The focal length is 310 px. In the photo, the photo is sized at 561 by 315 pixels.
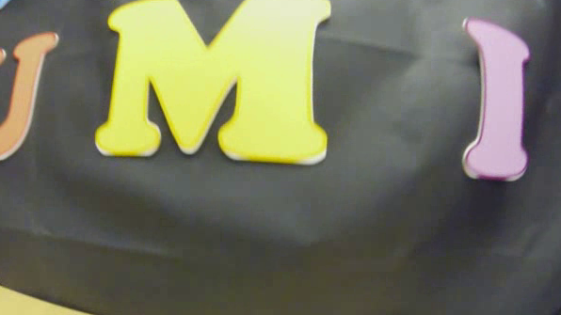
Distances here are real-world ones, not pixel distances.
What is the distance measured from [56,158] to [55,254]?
0.200 metres

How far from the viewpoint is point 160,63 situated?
0.411m

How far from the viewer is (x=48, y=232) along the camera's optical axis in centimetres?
40.1

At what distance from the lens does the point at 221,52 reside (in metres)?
0.413

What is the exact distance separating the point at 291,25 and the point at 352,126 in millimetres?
193

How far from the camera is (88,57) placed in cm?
40.9

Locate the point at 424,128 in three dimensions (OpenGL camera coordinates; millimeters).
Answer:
(212, 57, -411)

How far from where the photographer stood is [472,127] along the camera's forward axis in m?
0.408

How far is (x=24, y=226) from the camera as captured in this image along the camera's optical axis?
0.391m

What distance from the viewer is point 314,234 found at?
1.360 feet

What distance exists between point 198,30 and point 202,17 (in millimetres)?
30

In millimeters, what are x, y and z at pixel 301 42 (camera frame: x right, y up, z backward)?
(34, 193, -416)

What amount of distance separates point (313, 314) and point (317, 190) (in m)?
0.240

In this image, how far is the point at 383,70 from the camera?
0.415m

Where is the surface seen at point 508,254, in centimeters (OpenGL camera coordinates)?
(43.9, -17.4, -42.1)

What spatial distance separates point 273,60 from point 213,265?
0.354 metres

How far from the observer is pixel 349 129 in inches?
16.24

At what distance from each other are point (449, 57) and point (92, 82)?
0.572 metres
